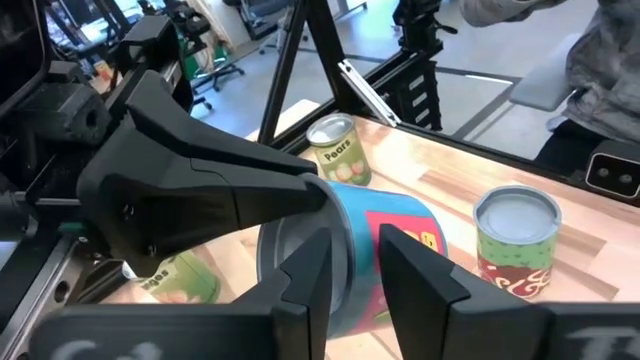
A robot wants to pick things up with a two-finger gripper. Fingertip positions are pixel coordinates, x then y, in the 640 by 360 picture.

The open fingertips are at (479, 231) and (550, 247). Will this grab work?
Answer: No

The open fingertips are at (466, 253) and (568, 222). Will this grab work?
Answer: Yes

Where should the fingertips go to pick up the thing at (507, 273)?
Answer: [[462, 232], [573, 244]]

